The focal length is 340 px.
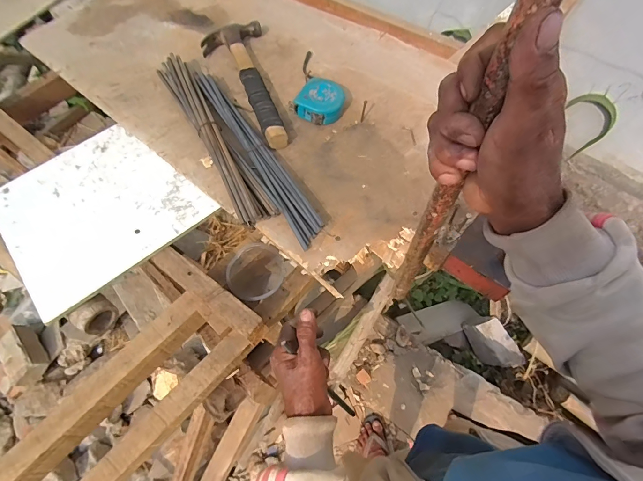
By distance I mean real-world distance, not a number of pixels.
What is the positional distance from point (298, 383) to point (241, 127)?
0.42 meters

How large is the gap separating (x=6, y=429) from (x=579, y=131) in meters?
2.33

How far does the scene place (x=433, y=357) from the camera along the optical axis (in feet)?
4.47

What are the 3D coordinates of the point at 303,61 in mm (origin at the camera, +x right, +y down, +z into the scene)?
(-36, -358, 677)

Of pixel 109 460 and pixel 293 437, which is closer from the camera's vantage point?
pixel 293 437

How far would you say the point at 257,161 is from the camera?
54.6 cm

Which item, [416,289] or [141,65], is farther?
[416,289]

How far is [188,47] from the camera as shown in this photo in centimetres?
72.2

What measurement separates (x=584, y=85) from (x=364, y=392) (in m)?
1.27

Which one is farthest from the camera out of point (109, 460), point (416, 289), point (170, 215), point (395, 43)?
point (416, 289)

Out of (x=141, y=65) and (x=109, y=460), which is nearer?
(x=109, y=460)

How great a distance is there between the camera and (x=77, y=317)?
478 mm

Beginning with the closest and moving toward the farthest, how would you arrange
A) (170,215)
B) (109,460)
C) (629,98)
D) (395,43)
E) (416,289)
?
(109,460)
(170,215)
(395,43)
(629,98)
(416,289)

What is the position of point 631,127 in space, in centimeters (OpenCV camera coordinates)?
(96.0, -34.8, 105.1)

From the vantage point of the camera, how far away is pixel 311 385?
0.38 m

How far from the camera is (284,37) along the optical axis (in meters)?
0.73

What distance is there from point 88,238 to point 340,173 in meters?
0.40

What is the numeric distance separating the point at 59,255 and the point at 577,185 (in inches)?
59.88

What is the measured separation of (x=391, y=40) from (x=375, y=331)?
1.07m

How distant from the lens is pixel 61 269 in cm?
49.1

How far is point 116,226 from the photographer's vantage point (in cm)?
52.8

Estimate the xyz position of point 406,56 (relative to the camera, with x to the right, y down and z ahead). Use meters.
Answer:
(0.167, -0.362, 0.668)

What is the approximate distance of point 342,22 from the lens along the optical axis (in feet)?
2.42
